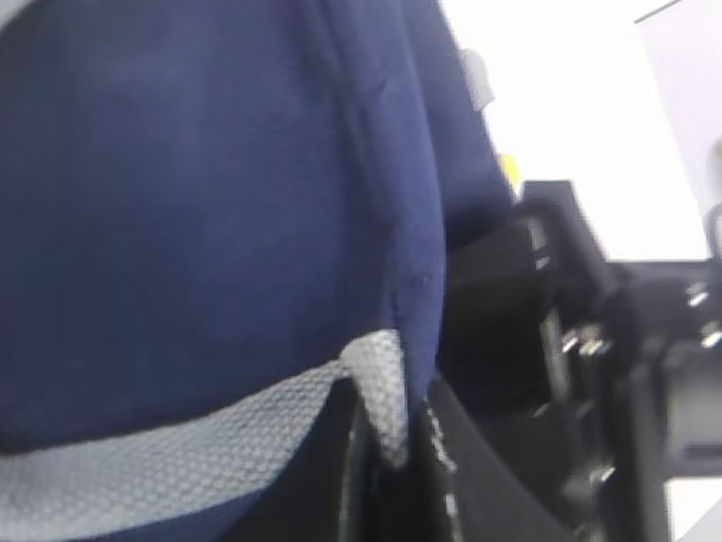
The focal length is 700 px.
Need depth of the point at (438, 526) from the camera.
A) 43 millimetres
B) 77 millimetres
B
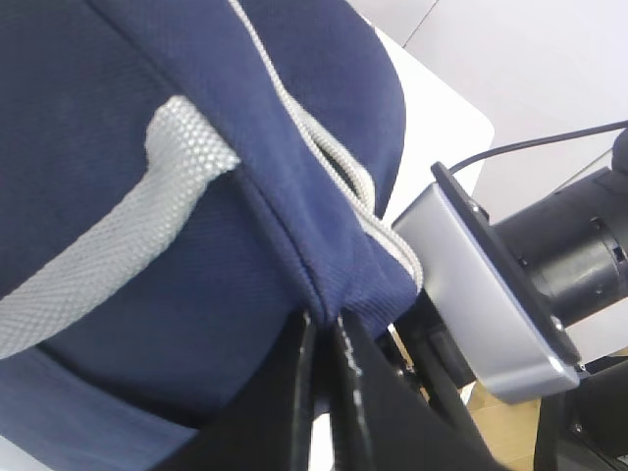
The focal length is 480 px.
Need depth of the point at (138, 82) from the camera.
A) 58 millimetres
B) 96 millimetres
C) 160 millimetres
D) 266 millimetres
B
